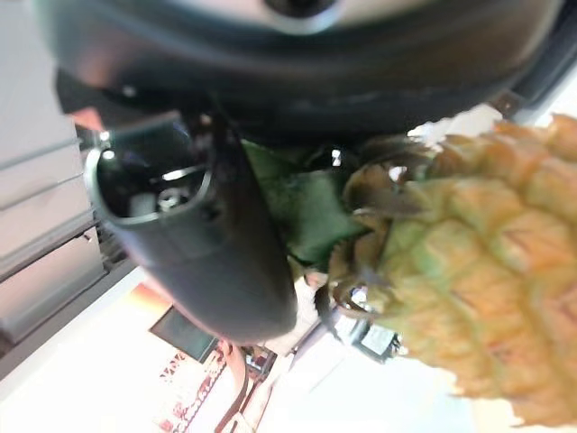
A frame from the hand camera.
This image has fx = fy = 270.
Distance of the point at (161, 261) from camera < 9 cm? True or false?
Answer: True.
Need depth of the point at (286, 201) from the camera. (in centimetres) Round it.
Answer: Approx. 8 cm.
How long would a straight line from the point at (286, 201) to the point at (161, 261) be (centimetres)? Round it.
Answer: Approx. 4 cm.
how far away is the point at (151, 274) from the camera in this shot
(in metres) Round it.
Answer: Approx. 0.06 m.
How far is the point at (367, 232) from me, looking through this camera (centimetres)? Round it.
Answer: Approx. 8 cm.
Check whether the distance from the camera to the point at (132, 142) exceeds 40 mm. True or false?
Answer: True.
